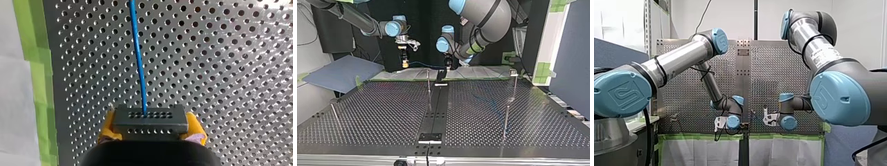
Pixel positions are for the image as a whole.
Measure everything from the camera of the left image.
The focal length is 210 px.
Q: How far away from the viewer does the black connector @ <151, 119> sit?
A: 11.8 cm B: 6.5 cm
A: A
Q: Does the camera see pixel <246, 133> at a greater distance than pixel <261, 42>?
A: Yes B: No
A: A
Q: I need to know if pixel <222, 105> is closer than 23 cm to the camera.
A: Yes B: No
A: B
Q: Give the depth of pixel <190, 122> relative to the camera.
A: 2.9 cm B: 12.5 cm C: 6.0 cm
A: B
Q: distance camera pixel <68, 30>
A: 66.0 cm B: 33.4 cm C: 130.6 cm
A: B
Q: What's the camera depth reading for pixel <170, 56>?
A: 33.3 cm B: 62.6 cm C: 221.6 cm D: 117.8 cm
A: A
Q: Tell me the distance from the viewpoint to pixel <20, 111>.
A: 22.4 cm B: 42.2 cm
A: B
